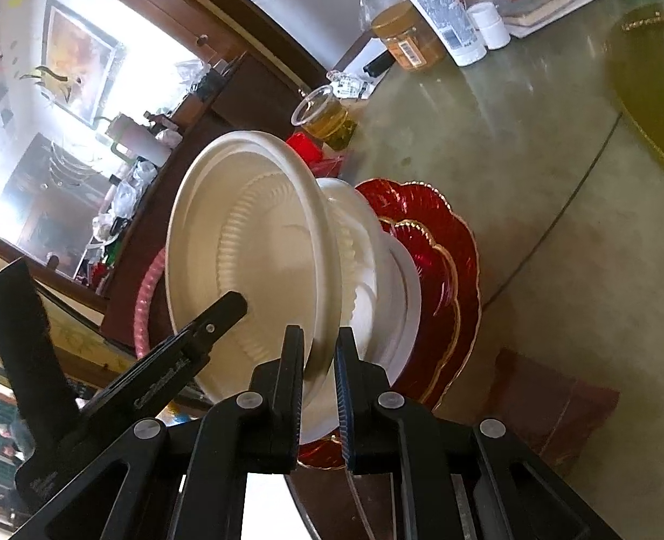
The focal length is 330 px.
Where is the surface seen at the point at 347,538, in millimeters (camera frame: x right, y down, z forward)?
(15, 207, 194)

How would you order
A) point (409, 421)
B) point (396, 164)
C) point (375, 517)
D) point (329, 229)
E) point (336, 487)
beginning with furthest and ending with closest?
point (396, 164) → point (336, 487) → point (375, 517) → point (329, 229) → point (409, 421)

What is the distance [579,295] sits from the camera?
0.174 metres

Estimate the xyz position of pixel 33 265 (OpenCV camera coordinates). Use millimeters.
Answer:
(-878, -4, 683)

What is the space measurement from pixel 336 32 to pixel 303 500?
191.8cm

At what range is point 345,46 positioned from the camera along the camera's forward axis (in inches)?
60.41

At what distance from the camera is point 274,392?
3.44 inches

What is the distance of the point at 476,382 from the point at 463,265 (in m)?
0.088

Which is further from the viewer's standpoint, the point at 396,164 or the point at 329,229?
the point at 396,164

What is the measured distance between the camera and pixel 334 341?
11.4 cm

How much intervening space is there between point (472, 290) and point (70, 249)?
4.001ft

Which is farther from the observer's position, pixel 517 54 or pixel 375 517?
pixel 517 54

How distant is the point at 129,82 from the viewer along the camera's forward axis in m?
1.060

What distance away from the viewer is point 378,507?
174 millimetres

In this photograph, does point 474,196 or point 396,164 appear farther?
point 396,164

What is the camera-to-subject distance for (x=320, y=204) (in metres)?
0.115

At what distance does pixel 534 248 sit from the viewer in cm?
21.0

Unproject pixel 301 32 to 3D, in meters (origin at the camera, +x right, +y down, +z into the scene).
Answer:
(-0.158, -1.323, 1.509)

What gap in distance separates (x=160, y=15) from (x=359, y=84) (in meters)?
1.308

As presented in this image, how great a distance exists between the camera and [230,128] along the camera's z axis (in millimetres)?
1162

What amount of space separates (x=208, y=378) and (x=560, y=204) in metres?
0.272

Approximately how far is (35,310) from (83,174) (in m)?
1.153

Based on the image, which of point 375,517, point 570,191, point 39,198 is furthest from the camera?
point 39,198
